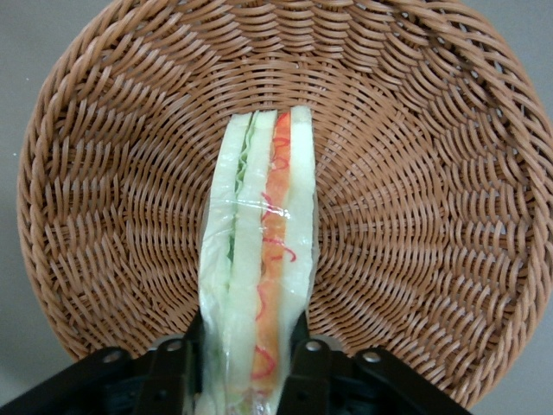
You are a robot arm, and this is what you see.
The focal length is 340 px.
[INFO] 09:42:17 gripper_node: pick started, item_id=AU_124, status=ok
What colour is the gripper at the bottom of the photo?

The gripper is black.

Check whether the distance from the camera to point column 247, row 16 is below 5.5 inches. Answer yes or no.

no

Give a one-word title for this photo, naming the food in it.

Sandwich

How far off is the sandwich @ column 259, row 233 from whoever took this picture in inches?

The estimated depth of the sandwich @ column 259, row 233 from the camera is 5.6 inches.

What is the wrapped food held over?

A round woven basket

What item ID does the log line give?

AU_124

